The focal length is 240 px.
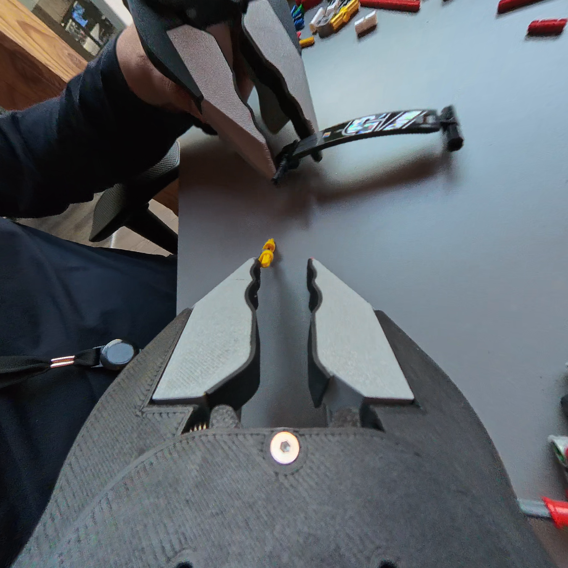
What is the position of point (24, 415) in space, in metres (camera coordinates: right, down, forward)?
(-0.214, 0.108, 0.196)

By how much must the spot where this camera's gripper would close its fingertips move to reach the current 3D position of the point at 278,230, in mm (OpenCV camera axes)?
(-4, -27, 31)

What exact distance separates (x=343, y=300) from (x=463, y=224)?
7.9cm

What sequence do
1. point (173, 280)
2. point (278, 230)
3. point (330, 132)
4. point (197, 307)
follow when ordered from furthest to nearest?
point (173, 280)
point (278, 230)
point (330, 132)
point (197, 307)

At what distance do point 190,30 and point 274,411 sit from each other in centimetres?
23.2

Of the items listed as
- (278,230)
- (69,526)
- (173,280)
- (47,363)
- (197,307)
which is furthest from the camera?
(173,280)

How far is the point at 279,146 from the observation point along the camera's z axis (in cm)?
21.2

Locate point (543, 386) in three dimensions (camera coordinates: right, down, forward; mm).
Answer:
(100, 40, 92)

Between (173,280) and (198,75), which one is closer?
(198,75)

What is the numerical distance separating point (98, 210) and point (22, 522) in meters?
0.410

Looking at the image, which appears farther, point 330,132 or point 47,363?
point 47,363

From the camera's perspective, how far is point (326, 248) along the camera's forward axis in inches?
6.19

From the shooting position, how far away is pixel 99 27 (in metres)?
3.256

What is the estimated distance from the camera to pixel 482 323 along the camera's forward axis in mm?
106

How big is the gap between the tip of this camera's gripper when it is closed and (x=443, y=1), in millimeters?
214

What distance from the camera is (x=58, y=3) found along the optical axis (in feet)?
9.542

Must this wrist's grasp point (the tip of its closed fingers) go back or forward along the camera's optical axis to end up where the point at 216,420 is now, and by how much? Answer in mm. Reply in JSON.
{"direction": "back", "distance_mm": 95}

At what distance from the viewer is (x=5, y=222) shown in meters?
0.252

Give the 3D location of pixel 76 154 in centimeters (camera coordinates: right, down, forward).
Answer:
(-23.0, -14.3, 26.4)

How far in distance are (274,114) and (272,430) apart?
22.0 centimetres

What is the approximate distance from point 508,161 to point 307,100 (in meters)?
0.121

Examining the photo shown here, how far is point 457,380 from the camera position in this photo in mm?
105

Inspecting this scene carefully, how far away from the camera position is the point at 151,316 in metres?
0.269

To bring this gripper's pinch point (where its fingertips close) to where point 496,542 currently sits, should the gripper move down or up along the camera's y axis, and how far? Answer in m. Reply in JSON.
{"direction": "down", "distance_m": 0.056}

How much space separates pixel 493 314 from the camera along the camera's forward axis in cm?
10.5

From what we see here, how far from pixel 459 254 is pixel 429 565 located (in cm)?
12.0
